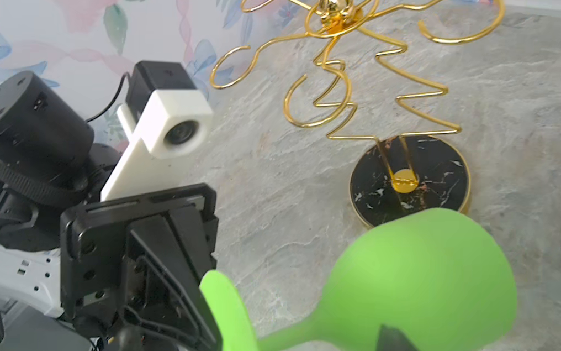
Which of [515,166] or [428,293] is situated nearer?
[428,293]

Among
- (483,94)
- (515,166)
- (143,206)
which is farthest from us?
(483,94)

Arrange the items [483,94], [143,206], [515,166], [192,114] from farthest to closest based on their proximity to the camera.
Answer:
[483,94], [515,166], [143,206], [192,114]

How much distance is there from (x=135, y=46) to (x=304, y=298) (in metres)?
0.552

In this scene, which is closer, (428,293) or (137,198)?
(428,293)

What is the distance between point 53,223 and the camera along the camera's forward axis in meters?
0.285

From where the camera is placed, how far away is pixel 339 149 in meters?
0.622

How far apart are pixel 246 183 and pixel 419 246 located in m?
0.478

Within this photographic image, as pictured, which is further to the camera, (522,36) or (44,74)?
(44,74)

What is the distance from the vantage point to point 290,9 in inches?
36.98

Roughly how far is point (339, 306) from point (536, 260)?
1.100 feet

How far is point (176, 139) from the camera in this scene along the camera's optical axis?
201 mm

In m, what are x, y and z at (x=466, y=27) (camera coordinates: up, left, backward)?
(0.241, -0.319, -0.639)

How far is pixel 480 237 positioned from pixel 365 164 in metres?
0.334

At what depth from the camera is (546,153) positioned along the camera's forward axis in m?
0.481

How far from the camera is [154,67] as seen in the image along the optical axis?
0.197 meters

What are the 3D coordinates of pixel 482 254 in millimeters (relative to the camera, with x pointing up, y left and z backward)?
(-41, -114, -224)

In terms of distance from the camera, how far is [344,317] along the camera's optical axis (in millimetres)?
203

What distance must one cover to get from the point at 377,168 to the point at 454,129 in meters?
0.124

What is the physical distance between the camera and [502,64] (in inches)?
22.55

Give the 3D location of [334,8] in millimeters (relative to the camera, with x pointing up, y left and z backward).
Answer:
(135, -45, -309)

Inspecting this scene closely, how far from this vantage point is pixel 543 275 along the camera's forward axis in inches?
16.60

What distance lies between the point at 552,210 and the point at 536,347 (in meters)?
0.144
